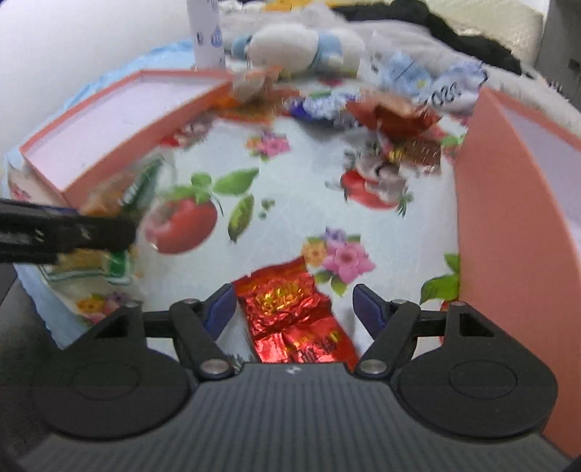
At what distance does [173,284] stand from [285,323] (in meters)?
0.10

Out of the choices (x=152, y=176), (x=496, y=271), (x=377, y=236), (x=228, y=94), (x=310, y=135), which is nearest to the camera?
(x=496, y=271)

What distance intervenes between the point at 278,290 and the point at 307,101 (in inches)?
11.86

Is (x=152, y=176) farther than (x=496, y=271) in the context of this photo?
Yes

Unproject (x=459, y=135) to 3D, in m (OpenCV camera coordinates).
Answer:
(0.261, -0.143, 0.351)

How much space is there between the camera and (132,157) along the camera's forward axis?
0.908 ft

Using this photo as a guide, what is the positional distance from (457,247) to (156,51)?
106.5 cm

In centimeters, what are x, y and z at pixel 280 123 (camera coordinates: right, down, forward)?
(-1.8, -13.6, 34.0)

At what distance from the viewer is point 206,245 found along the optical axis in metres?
0.21

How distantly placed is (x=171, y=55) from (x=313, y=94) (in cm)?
59.3

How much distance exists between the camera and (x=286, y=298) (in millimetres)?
147

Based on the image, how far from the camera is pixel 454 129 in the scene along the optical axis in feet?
1.19

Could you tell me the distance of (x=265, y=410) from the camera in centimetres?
4.3

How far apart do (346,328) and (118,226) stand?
0.486ft

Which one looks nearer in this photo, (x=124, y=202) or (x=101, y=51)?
(x=124, y=202)

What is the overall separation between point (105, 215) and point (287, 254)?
0.13 metres

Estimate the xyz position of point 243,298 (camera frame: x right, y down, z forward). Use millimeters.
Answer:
(-28, 41, 146)

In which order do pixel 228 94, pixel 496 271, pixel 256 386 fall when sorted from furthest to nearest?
1. pixel 228 94
2. pixel 496 271
3. pixel 256 386

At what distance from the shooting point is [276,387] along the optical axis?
0.164 feet

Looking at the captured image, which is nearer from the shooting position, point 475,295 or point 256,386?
point 256,386

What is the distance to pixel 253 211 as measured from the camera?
9.17 inches

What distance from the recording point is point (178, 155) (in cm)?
29.2

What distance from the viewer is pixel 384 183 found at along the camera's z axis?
0.27 meters
